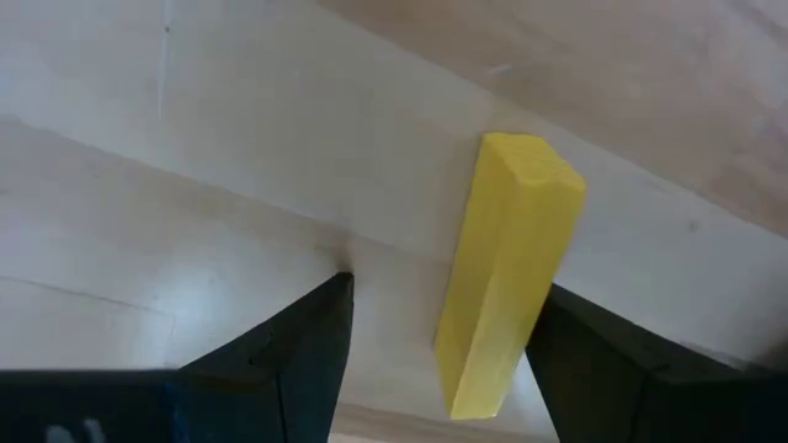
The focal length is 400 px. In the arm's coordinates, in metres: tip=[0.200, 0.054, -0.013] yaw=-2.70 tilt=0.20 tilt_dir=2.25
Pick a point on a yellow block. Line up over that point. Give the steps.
Yellow block: at (523, 207)
Going straight down, the gripper lands at: (436, 292)
Error right in the picture ~ 0.012 m
Error up in the picture ~ 0.037 m
Picture right, in the arm's axes = (cos(yaw), sin(yaw)) = (cos(-2.70), sin(-2.70)) = (-0.904, -0.427)
Picture up, in the arm's axes = (-sin(yaw), cos(yaw)) = (0.427, -0.904)
Move = error right * picture right + error up * picture up = 0.012 * (-0.904, -0.427) + 0.037 * (0.427, -0.904) = (0.005, -0.039) m
New position = tip + move = (0.200, 0.054) + (0.005, -0.039) = (0.205, 0.015) m
Distance to move = sqrt(0.005**2 + (-0.039)**2) = 0.039 m
Already lined up (within 0.02 m)? 0.039 >= 0.02, so no
